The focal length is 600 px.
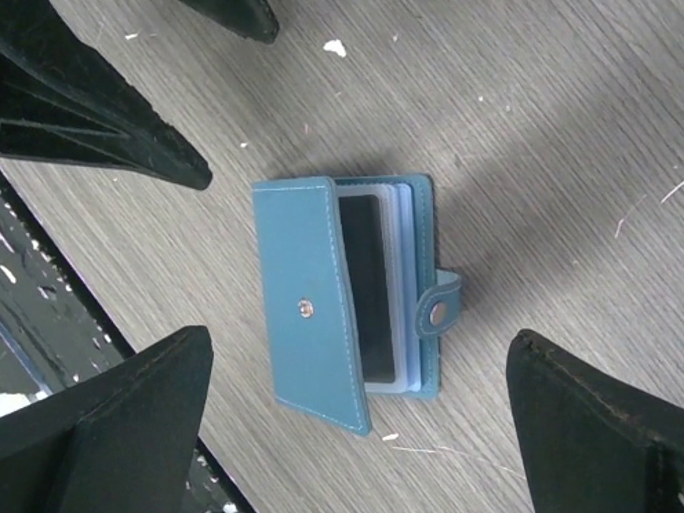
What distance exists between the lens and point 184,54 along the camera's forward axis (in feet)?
0.947

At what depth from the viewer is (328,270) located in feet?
0.742

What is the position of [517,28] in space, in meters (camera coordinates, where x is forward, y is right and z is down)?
(0.237, 0.071, -0.091)

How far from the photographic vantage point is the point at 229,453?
32.6 centimetres

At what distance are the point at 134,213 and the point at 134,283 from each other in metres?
0.038

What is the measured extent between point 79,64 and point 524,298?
19.0cm

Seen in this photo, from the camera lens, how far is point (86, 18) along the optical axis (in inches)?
11.94

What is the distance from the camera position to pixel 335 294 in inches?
8.91

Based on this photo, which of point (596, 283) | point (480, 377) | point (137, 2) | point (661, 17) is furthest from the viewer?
point (137, 2)

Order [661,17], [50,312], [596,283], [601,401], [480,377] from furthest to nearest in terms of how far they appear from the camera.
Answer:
[50,312]
[480,377]
[596,283]
[661,17]
[601,401]

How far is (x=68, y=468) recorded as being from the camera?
81 millimetres

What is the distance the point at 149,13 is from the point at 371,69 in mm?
115

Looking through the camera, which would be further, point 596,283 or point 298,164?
point 298,164

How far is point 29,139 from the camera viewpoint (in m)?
0.211

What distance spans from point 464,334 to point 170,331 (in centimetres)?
15.7

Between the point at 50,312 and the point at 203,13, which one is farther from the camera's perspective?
the point at 50,312

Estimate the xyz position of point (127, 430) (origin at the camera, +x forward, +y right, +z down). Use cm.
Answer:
(10.0, -3.6, 2.9)

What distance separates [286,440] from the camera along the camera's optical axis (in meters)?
0.312

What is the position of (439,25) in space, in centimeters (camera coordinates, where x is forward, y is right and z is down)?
(24.7, 4.1, -9.6)

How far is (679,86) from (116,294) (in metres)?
0.287

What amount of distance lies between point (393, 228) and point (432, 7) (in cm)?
9.3

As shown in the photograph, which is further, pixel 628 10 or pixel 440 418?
pixel 440 418

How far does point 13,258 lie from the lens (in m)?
0.350
